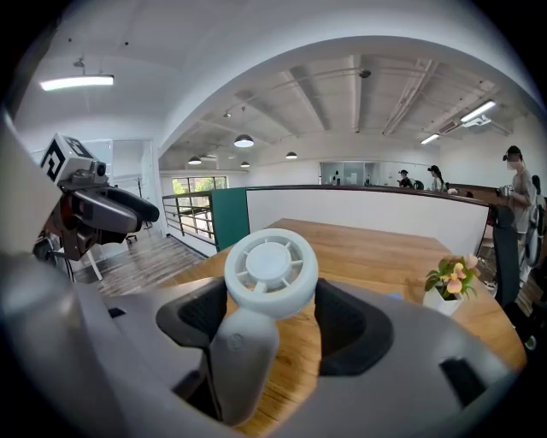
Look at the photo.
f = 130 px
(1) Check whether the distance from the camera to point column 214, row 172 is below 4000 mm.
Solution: No
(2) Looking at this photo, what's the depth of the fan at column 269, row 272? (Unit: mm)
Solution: 79 mm
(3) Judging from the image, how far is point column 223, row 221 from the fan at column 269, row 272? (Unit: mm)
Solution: 1506 mm
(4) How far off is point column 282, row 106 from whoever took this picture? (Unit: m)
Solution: 3.615 m
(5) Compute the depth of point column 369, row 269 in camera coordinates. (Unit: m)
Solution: 0.339 m
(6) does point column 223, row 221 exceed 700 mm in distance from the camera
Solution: Yes
